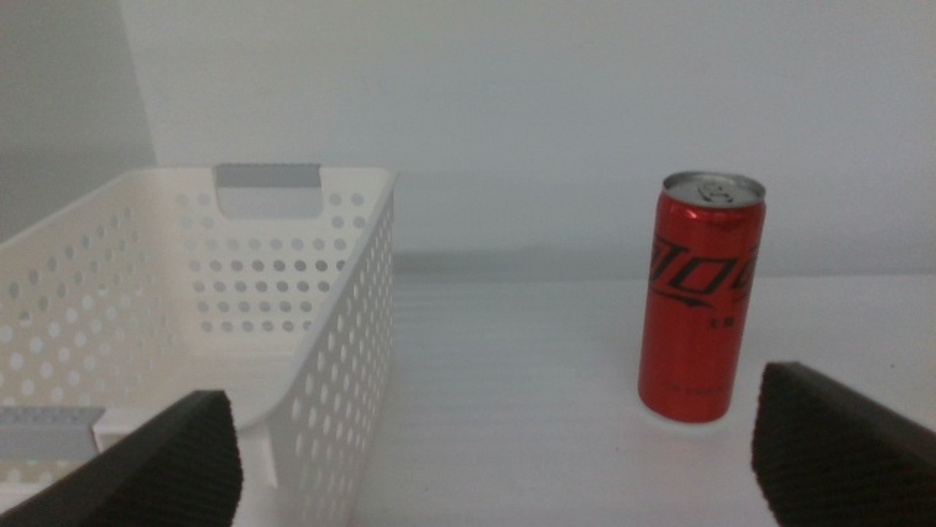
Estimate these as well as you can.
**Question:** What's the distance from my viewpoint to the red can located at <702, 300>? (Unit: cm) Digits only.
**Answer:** 36.1

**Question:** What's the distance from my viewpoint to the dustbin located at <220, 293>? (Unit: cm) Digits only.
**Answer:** 46.4

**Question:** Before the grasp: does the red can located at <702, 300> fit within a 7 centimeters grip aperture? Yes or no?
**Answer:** Yes.

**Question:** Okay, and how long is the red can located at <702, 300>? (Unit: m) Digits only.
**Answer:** 0.148

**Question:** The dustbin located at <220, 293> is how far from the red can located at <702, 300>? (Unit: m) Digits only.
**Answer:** 0.319

